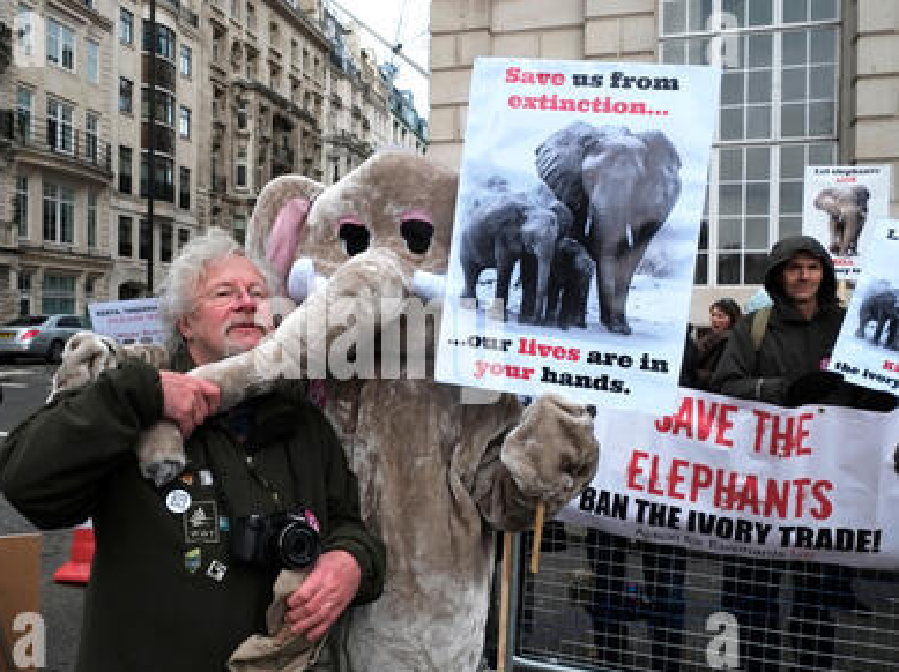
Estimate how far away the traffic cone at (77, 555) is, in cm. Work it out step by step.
Endpoints: (90, 521), (62, 584)
Physical size ≈ 39.7 cm
Apparent size = √((90 − 62)² + (584 − 521)²) = 69 px
Focal length ≈ 830 px
Distance = focal length × physical size ÷ apparent size = 830 × 39.7 ÷ 69 = 477.6 cm
